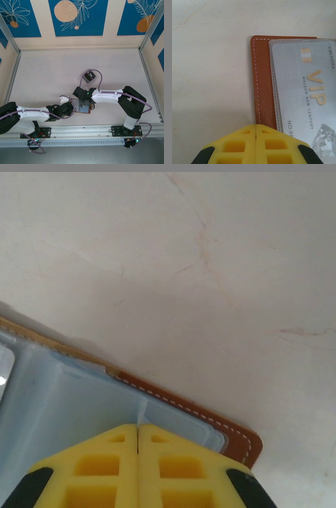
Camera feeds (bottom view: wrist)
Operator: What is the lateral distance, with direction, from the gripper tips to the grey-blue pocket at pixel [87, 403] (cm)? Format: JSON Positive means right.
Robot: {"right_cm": -1.7}
